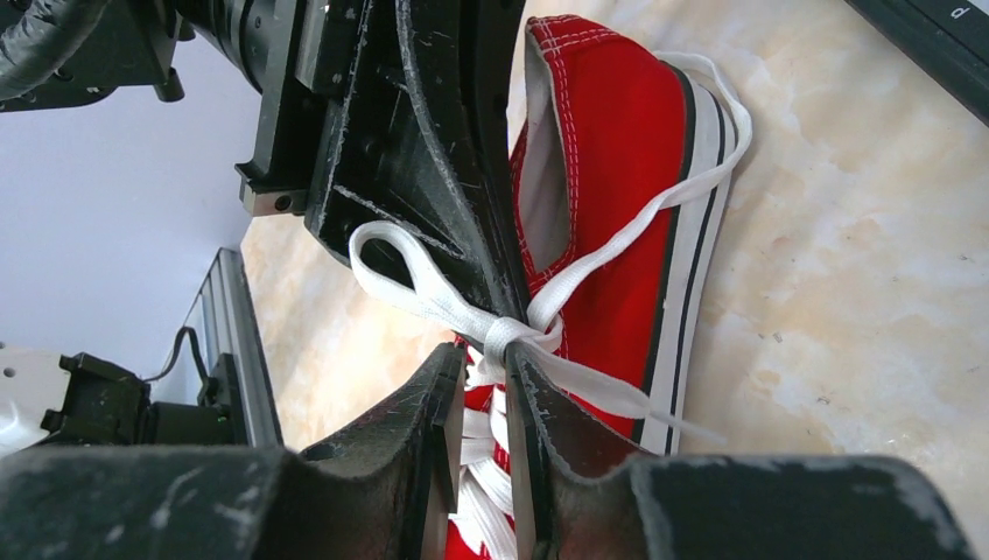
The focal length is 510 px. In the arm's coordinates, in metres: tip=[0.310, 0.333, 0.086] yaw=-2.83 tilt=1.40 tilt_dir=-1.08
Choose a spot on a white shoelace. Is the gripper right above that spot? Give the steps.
White shoelace: at (434, 300)
Spot straight below the gripper: (481, 352)
Error right in the picture ≈ -0.006 m
Error up in the picture ≈ 0.014 m
Picture right, in the arm's axes = (cos(yaw), sin(yaw)) = (cos(-2.83), sin(-2.83)) = (-0.952, -0.307)
Picture up, in the arm's axes = (-sin(yaw), cos(yaw)) = (0.307, -0.952)
Move = error right × picture right + error up × picture up = -0.006 × (-0.952, -0.307) + 0.014 × (0.307, -0.952) = (0.010, -0.011) m
Goal = tip + move = (0.310, 0.333) + (0.010, -0.011) = (0.320, 0.322) m
Distance to move = √(0.010² + (-0.011)²) = 0.015 m
Lined up (within 0.02 m)? 0.015 < 0.02, so yes
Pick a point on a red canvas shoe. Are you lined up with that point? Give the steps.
Red canvas shoe: at (633, 142)
Spot straight below the gripper: (481, 352)
Error right in the picture ≈ 0.045 m
Error up in the picture ≈ 0.070 m
Picture right, in the arm's axes = (cos(yaw), sin(yaw)) = (cos(-2.83), sin(-2.83)) = (-0.952, -0.307)
Picture up, in the arm's axes = (-sin(yaw), cos(yaw)) = (0.307, -0.952)
Move = error right × picture right + error up × picture up = 0.045 × (-0.952, -0.307) + 0.070 × (0.307, -0.952) = (-0.021, -0.080) m
Goal = tip + move = (0.310, 0.333) + (-0.021, -0.080) = (0.289, 0.253) m
Distance to move = √((-0.021)² + (-0.080)²) = 0.083 m
Lined up (within 0.02 m)? 0.083 ≥ 0.02, so no
